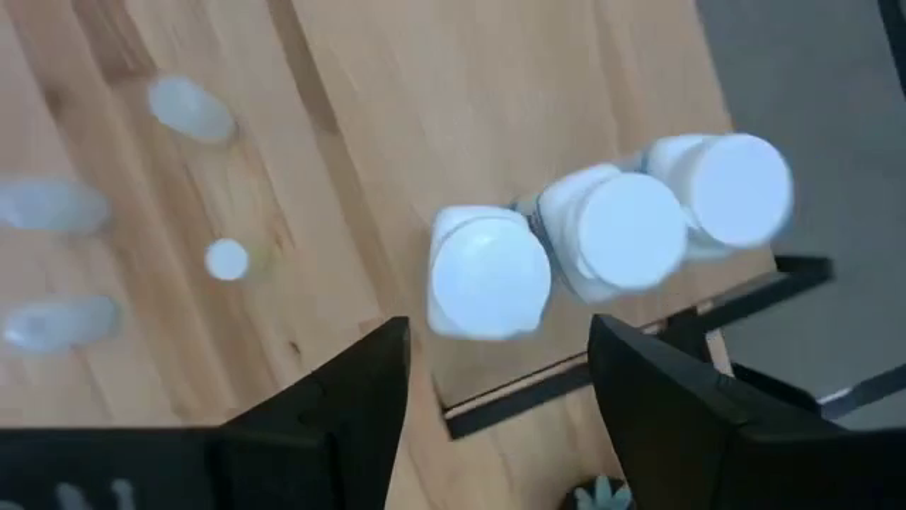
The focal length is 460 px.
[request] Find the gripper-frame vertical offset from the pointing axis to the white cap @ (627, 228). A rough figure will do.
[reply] up by 1 centimetre
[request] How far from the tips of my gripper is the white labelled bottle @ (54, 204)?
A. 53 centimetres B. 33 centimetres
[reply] B
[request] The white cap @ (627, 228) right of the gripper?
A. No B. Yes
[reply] B
